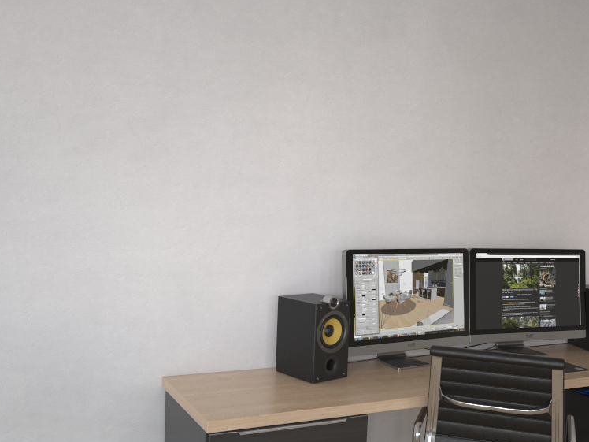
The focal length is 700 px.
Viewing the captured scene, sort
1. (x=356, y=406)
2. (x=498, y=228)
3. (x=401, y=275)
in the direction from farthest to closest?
(x=498, y=228) > (x=401, y=275) > (x=356, y=406)

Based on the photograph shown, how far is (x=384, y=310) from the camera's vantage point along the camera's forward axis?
3.08 meters

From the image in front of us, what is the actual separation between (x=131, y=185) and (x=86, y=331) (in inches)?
23.3

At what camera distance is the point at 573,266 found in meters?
3.57

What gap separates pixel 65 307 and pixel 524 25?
2577 millimetres

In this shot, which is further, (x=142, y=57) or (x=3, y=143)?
(x=142, y=57)

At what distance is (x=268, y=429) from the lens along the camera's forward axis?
7.84ft

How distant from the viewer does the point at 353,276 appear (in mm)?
3011

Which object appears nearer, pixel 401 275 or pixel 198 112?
pixel 198 112

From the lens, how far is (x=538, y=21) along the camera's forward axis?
359cm

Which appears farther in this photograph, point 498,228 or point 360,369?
point 498,228

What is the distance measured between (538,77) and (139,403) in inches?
99.5

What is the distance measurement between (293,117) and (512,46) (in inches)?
50.4

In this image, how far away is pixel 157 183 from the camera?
2801mm

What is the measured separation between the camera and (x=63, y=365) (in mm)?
2683

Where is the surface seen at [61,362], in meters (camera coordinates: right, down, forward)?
(-0.89, 0.54, 2.68)

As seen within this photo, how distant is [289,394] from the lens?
2.65m

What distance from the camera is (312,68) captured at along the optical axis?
3.06 meters

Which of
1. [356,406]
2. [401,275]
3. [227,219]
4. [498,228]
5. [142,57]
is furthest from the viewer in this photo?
[498,228]

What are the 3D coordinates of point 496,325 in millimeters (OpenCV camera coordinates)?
(994, 515, 3392)

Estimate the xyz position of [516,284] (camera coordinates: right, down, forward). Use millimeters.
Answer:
(1111, 314, 3447)

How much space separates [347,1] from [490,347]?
6.08ft

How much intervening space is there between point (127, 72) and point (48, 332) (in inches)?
40.9
